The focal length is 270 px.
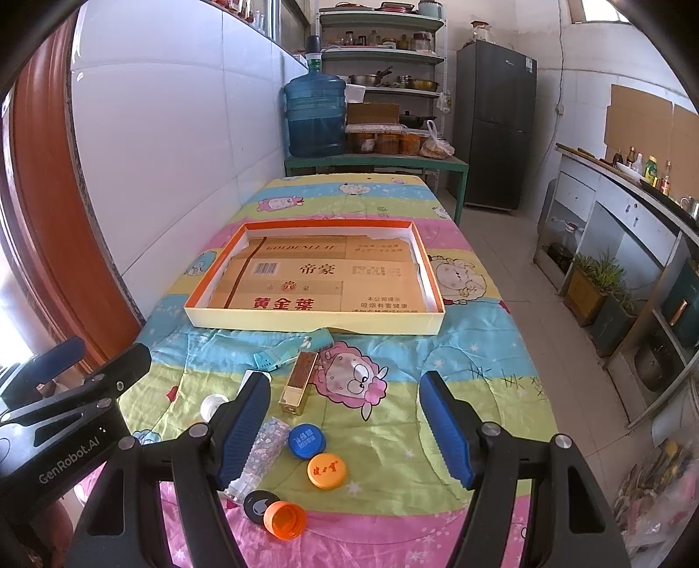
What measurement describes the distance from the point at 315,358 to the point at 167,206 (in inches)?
14.17

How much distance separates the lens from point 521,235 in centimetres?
167.9

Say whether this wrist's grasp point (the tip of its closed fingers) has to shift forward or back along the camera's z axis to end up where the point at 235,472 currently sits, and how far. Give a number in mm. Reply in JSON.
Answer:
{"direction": "back", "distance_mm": 61}

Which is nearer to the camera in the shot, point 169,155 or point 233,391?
point 233,391

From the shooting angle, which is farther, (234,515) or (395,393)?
(395,393)

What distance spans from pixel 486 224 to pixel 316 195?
1637 mm

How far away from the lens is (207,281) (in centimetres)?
33.7

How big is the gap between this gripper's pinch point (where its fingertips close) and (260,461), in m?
0.116

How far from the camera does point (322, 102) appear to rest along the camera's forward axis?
2.950ft

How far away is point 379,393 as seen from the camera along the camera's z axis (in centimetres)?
24.0

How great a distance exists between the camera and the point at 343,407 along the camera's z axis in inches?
9.02

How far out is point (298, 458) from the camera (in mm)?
194

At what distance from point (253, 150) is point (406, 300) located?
2.252 feet

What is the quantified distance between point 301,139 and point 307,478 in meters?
1.220

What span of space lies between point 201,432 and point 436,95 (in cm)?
236.2

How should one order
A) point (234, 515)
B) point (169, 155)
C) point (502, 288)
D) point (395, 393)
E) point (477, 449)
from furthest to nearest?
point (502, 288), point (169, 155), point (395, 393), point (234, 515), point (477, 449)

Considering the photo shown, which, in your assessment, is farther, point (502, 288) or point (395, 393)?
point (502, 288)

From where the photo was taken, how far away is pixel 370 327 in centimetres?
28.6

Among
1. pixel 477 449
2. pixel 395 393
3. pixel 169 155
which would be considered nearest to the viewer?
pixel 477 449

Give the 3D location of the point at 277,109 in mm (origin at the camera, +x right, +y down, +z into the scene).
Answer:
(-278, -789, 848)

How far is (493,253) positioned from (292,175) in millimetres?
1235

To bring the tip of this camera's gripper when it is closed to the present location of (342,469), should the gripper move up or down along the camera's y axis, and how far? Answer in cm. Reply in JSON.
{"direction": "down", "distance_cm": 8.8}

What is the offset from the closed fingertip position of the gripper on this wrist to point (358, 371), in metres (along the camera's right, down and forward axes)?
(0.011, 0.028, 0.127)

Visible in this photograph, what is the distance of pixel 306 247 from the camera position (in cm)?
43.3

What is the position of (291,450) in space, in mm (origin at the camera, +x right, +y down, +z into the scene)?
(-44, 117, 190)

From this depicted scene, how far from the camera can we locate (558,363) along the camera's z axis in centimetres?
84.1

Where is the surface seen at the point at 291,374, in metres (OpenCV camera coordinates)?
(-0.051, 0.064, 0.237)
